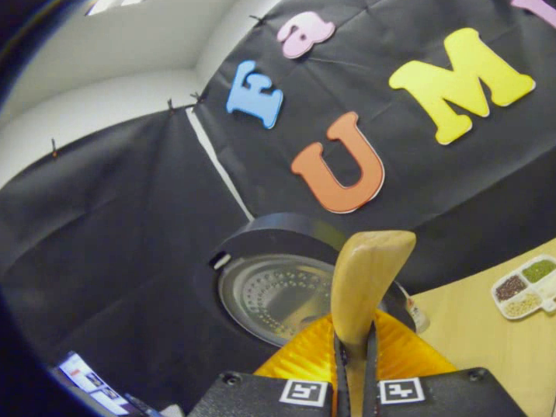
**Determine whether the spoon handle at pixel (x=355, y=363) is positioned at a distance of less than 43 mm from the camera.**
No.

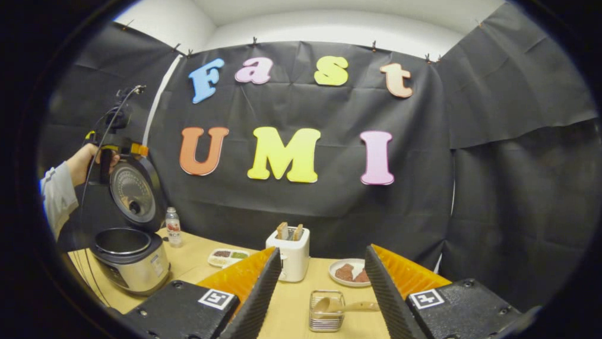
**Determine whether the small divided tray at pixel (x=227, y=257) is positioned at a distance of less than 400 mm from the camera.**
No.

